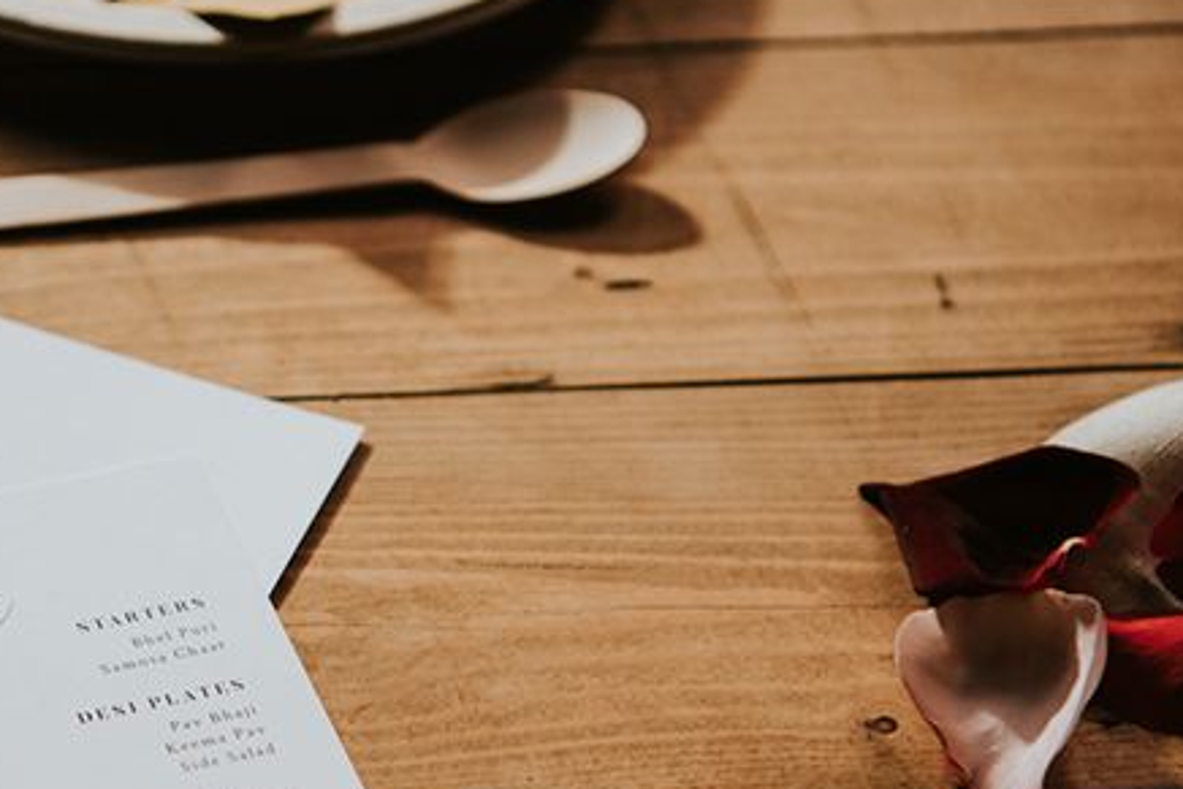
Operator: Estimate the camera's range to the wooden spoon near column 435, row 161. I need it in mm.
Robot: roughly 694 mm
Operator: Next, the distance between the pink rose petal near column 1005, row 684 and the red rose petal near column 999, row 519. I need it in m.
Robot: roughly 0.039 m
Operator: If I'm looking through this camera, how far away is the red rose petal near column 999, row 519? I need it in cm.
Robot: roughly 61.8 cm
